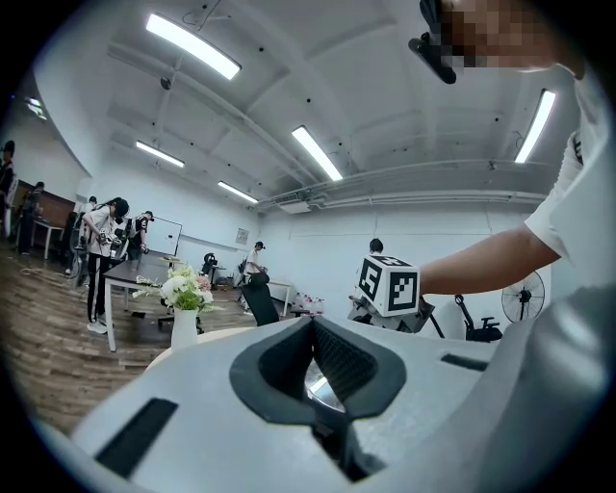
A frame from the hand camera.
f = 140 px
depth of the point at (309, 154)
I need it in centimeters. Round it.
I'd estimate 298cm.
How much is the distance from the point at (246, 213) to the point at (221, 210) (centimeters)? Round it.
Best guess: 101cm.
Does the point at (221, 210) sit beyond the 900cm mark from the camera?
no
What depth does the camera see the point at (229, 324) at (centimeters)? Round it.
Estimated at 217cm.
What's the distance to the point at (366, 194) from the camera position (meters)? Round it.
3.36m, roughly.
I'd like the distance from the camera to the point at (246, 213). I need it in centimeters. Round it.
I'd say 533cm.
